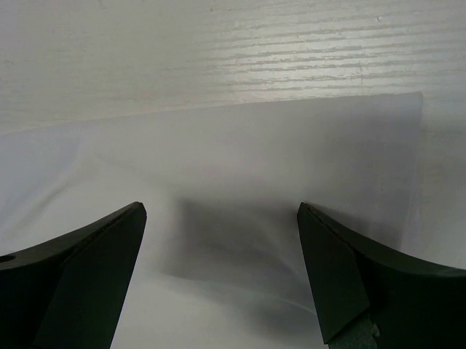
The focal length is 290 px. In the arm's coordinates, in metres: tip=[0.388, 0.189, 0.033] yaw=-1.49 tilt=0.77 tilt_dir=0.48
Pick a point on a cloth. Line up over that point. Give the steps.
Cloth: at (239, 167)
Spot straight below the gripper: (233, 201)
Offset right in the picture ≈ 0.004 m
Offset up in the picture ≈ 0.020 m
Picture right, in the arm's axes = (cos(yaw), sin(yaw)) = (cos(-1.49), sin(-1.49)) = (0.081, -0.997)
Picture up, in the arm's axes = (-sin(yaw), cos(yaw)) = (0.997, 0.081)
Move = offset right · picture right + offset up · picture up = 0.004 · (0.081, -0.997) + 0.020 · (0.997, 0.081) = (0.020, -0.002) m
Goal = tip + move = (0.388, 0.189) + (0.020, -0.002) = (0.408, 0.187) m
Distance to move = √(0.020² + (-0.002)²) = 0.02010 m
Lined up already (within 0.02 m)? 0.02010 ≥ 0.02, so no
